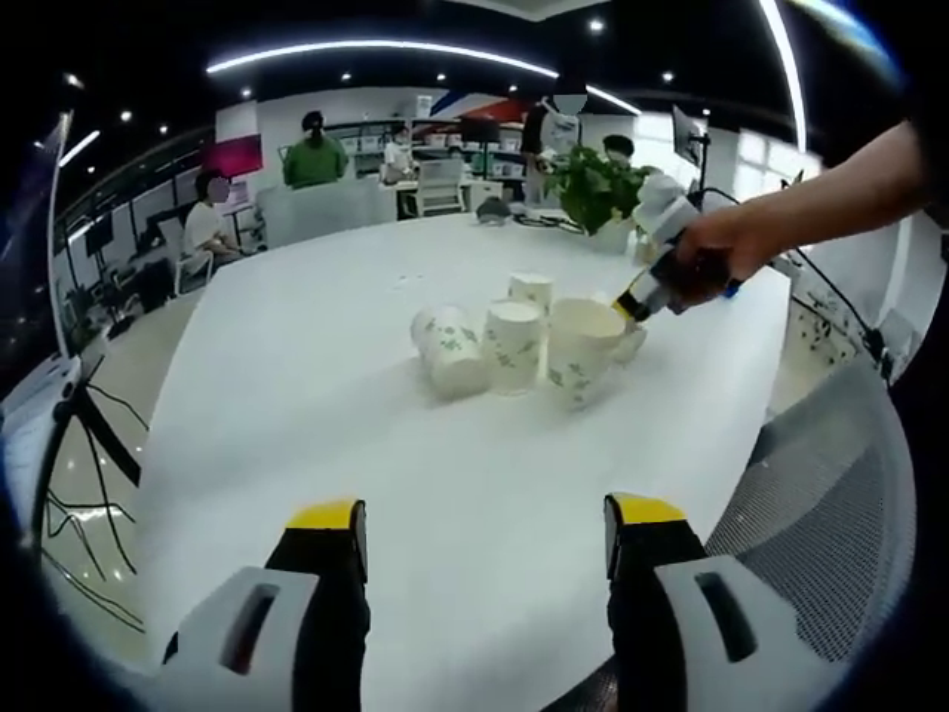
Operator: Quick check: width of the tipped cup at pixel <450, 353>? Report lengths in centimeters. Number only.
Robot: 6.3
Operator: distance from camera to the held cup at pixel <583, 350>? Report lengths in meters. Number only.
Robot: 0.265
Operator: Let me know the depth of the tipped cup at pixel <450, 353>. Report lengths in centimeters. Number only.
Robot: 30.2
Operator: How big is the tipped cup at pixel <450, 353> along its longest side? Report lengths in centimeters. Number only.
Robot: 9.9
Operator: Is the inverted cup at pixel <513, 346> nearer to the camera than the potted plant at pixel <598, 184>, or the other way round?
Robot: inverted cup
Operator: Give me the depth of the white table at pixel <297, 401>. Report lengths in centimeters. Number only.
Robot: 30.9
